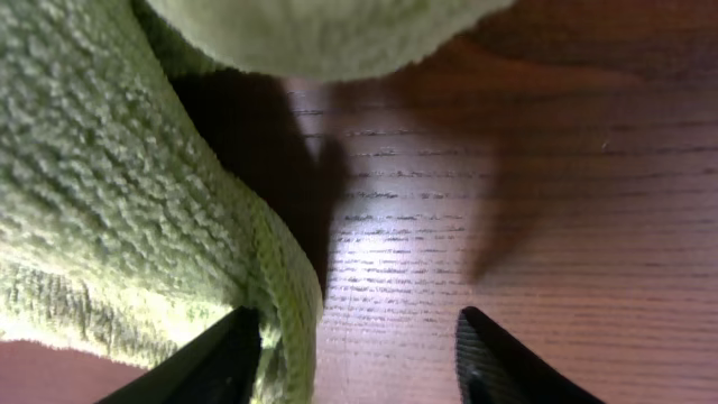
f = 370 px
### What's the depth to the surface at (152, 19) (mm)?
76

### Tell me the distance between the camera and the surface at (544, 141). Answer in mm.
81

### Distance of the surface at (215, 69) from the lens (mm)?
84

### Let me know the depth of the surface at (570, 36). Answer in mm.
70

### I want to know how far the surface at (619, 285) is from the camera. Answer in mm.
96

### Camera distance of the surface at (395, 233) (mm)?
99

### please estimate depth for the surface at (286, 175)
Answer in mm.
95

